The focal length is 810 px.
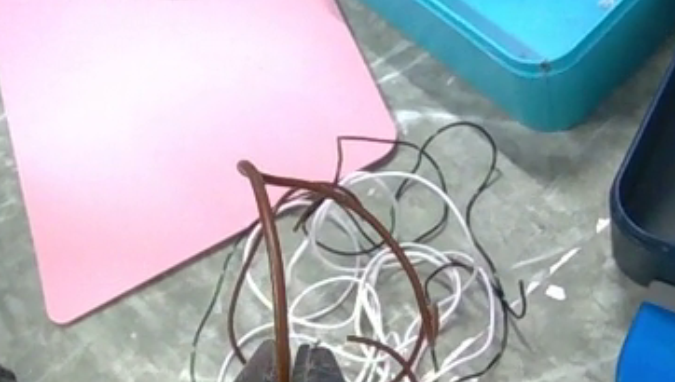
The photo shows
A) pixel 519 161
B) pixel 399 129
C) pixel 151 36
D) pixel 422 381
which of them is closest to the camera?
pixel 422 381

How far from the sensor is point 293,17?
47.2 centimetres

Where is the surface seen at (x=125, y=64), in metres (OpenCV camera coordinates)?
(-0.129, -0.077, 0.502)

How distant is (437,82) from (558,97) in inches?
3.04

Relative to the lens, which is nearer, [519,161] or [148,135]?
[519,161]

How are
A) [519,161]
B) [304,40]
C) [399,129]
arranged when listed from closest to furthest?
[519,161] < [399,129] < [304,40]

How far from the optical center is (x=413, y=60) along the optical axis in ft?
1.43

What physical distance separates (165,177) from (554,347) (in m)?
0.23

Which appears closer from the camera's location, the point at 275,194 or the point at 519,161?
the point at 519,161

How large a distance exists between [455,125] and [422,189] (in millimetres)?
37

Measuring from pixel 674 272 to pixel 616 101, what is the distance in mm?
107

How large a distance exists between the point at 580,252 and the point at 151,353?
0.724 ft

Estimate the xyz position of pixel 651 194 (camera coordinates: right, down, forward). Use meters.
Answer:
(0.139, 0.002, 0.360)

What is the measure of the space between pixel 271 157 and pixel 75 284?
0.431ft

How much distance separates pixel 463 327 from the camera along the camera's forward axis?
1.208 ft

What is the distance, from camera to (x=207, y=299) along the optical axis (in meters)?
0.42

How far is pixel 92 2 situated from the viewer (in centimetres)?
53.1

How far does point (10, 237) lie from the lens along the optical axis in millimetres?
479

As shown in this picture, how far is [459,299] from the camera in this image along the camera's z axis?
0.37 meters

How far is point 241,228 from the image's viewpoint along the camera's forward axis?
427mm

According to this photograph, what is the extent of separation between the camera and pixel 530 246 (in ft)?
1.23

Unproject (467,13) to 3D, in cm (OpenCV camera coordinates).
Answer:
(6.8, -9.2, 43.3)

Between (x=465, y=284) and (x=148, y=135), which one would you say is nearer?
(x=465, y=284)
